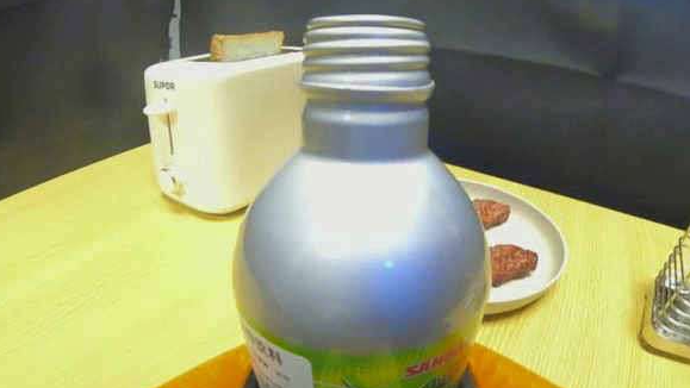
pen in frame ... No
the plate depth estimate (inches) ... 11.9
measured depth of the white toaster (inches) ... 13.2
silver bottle (x, y) ... (x=360, y=246)
pixel (x=567, y=29) to the wooden table at (x=88, y=282) depth separation (inches) ... 4.3
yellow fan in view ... No
